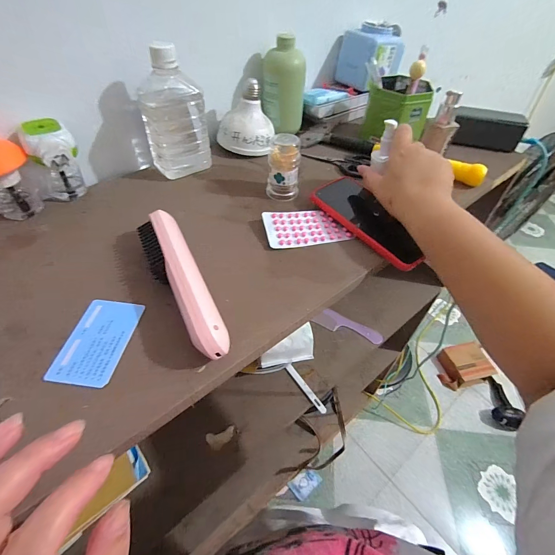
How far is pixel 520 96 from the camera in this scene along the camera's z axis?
65.15 inches

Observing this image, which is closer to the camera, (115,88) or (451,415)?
(115,88)

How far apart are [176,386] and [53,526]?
0.130 meters

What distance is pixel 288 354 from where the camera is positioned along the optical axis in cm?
60.1

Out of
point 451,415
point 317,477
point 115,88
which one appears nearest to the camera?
point 115,88

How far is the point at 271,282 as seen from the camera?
34.1 centimetres

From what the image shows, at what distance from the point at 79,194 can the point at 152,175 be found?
10.3 centimetres

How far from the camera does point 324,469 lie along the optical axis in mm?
1226

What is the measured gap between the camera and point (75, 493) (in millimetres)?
150

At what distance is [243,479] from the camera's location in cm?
70.7

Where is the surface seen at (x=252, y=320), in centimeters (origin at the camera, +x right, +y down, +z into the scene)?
(-2.5, 4.2, 30.3)

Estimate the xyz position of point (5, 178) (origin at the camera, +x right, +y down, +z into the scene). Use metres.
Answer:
(-0.309, -0.112, 0.354)

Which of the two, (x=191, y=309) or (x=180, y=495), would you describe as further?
(x=180, y=495)

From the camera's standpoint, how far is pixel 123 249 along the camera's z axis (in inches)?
14.57

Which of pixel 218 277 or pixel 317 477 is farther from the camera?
pixel 317 477

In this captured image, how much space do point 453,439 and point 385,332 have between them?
950 mm

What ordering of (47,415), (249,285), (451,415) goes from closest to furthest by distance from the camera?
(47,415), (249,285), (451,415)

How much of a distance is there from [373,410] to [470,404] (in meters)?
0.461

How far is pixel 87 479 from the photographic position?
156 mm

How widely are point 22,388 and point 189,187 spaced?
0.317 metres

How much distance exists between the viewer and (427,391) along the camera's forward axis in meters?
1.452

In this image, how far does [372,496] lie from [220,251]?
127.6cm

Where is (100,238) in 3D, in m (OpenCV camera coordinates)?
(-0.213, -0.046, 0.376)
